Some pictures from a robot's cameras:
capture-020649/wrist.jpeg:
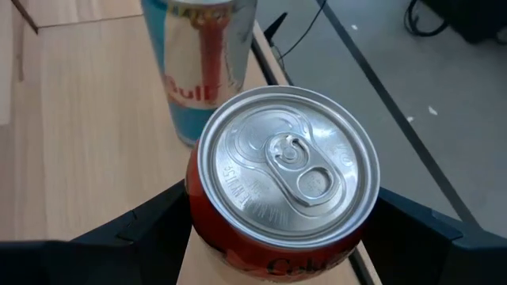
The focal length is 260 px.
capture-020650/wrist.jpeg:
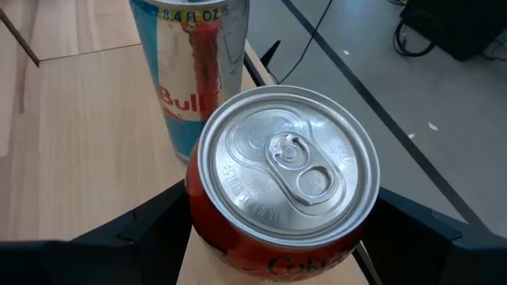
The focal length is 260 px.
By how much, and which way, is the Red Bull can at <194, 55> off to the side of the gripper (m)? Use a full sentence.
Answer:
The TCP must translate sideways to align with the Red Bull can at <194, 55>, by 0.036 m left.
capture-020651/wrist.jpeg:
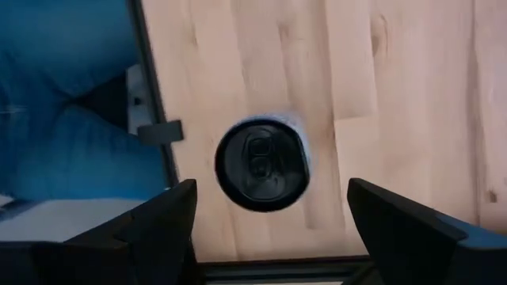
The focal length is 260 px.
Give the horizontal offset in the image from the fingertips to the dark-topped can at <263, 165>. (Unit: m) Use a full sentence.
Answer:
The left-right offset of the dark-topped can at <263, 165> with respect to the end effector is 0.004 m left.
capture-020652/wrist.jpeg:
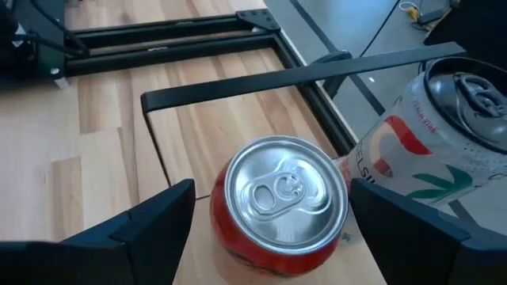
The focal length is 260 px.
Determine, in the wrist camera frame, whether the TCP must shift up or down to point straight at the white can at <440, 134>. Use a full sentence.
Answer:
In the camera picture, the jaws need to travel toward the white can at <440, 134> by going up.
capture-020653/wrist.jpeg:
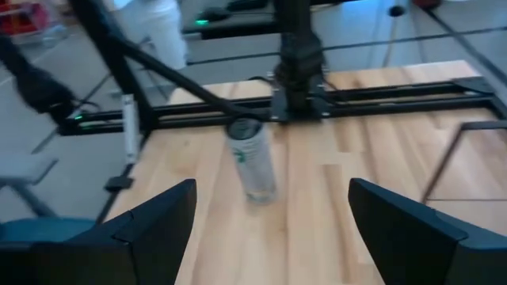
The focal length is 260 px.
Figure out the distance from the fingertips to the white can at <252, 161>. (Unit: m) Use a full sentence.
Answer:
From the end effector fingertips to the white can at <252, 161> it is 0.248 m.
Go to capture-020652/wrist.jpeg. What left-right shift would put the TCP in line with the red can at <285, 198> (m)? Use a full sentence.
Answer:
The arm's lateral step to align the jaws with the red can at <285, 198> is 0.004 m right.
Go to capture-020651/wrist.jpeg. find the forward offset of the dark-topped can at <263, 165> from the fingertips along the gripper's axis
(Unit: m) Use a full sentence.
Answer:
The remaining forward travel before the fingers are even with the dark-topped can at <263, 165> is 0.030 m.
